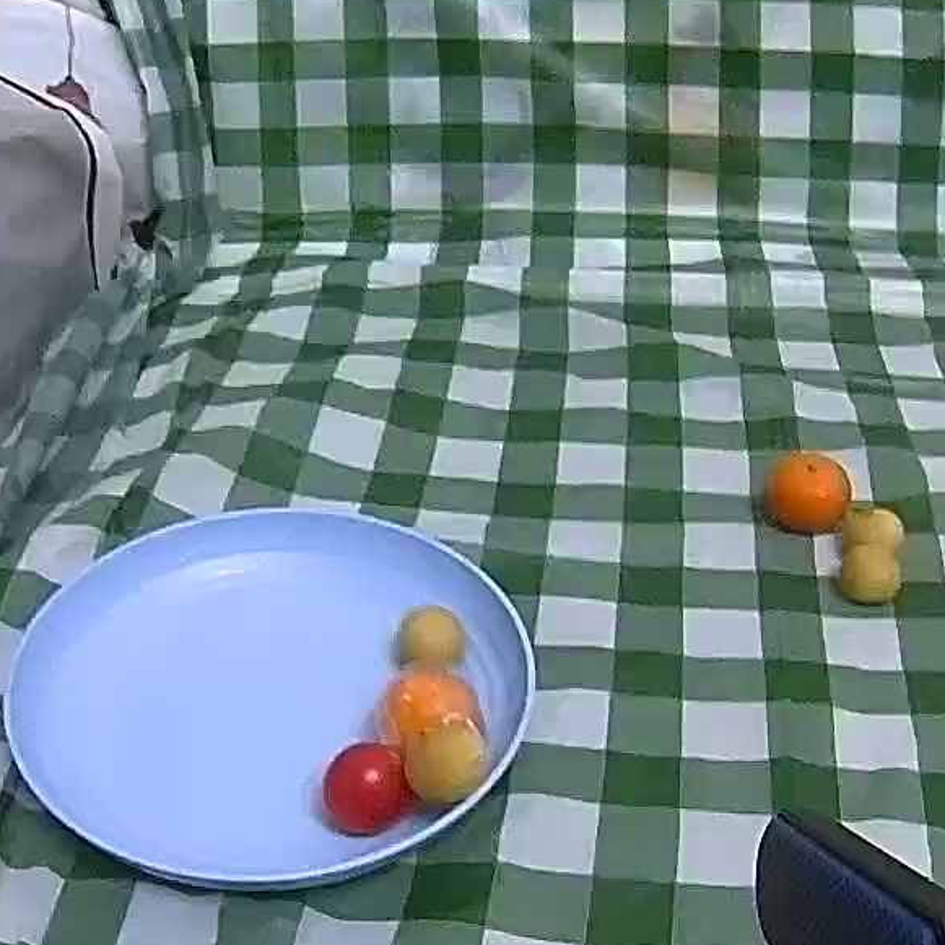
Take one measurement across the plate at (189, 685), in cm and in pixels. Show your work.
True size ≈ 19.8 cm
Edge pixels: (7, 699), (532, 699)
Size in the image = 532 - 7 = 525 px
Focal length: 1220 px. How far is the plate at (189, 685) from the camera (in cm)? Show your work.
Depth = focal length * true size / size in the image = 1220 * 19.8 / 525 = 46.0 cm
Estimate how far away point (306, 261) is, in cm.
77.4
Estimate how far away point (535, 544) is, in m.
0.548
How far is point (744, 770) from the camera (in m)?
0.425
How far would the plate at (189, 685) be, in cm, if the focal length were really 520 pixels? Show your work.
Depth = focal length * true size / size in the image = 520 * 19.8 / 525 = 19.6 cm
